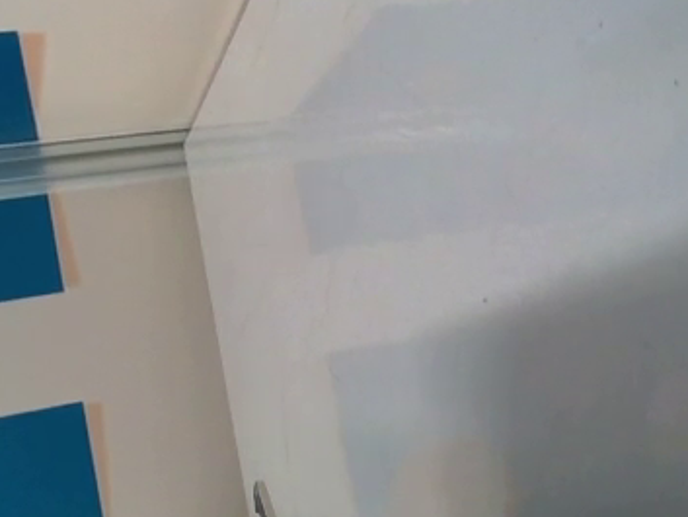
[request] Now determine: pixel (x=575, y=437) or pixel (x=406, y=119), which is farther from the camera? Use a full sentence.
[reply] Of the two, pixel (x=575, y=437) and pixel (x=406, y=119), the farther is pixel (x=406, y=119).
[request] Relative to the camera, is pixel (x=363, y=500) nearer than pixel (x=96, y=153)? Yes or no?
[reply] Yes
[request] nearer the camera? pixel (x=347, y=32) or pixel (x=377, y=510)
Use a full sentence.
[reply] Between pixel (x=347, y=32) and pixel (x=377, y=510), the one closer to the camera is pixel (x=347, y=32).
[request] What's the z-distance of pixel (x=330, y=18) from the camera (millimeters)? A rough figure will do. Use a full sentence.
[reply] As far as I can tell, pixel (x=330, y=18) is 322 mm from the camera.
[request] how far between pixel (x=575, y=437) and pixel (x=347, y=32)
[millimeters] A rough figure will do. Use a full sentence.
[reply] Pixel (x=575, y=437) and pixel (x=347, y=32) are 183 mm apart.
